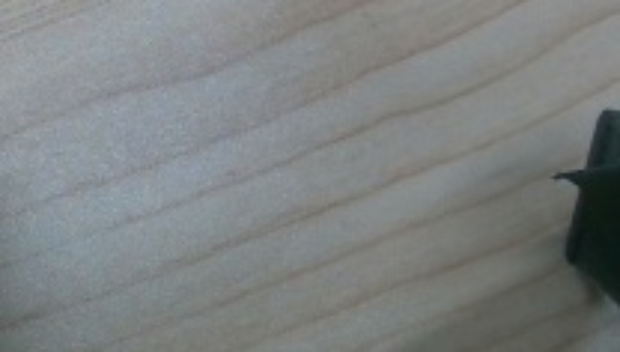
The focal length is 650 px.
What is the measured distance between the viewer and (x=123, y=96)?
0.101 meters

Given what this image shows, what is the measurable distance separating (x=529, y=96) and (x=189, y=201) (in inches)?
2.27

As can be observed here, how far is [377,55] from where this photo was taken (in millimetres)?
110

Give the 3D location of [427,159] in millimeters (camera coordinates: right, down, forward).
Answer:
(18, -3, 105)

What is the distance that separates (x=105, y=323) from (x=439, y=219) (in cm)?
5.1

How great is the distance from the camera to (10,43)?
0.330ft

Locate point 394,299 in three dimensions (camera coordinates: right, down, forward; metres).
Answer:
(0.012, 0.018, 0.097)

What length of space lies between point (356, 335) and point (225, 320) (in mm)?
18

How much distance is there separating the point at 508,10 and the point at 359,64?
0.094 feet

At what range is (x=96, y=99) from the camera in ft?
0.327

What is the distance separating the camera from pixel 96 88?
100 millimetres

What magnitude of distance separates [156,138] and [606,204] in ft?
0.202

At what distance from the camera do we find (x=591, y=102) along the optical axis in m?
0.113

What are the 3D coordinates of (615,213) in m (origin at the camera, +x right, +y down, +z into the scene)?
(0.036, 0.004, 0.084)

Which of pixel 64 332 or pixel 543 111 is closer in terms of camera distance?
pixel 64 332

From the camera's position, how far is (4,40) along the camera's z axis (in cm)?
10.1

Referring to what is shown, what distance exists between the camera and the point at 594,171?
0.286 ft

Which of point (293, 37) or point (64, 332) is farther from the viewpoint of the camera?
point (293, 37)

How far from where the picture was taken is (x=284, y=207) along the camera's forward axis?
99mm

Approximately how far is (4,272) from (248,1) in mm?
59
